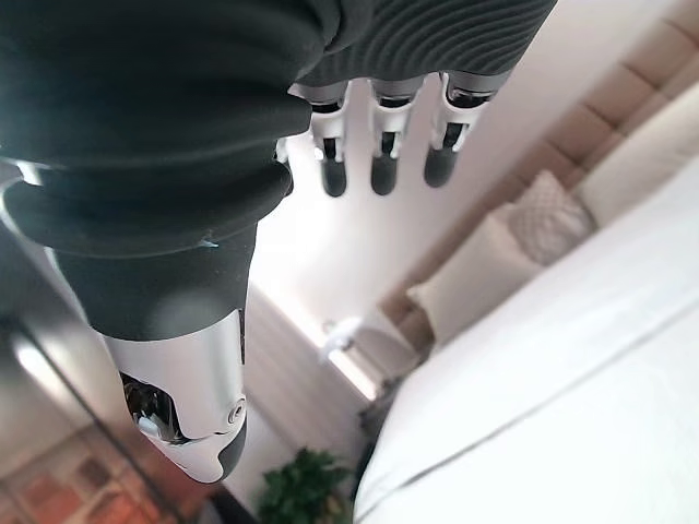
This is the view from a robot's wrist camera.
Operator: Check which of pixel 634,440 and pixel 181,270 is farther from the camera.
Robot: Pixel 634,440.
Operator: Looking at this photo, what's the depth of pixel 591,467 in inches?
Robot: About 19.9 inches.
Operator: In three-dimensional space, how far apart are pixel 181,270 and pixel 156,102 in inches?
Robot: About 1.1 inches.
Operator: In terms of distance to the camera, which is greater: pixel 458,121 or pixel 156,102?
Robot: Pixel 458,121.
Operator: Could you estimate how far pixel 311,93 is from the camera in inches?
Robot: About 4.5 inches.
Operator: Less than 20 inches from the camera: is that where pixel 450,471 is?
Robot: No.
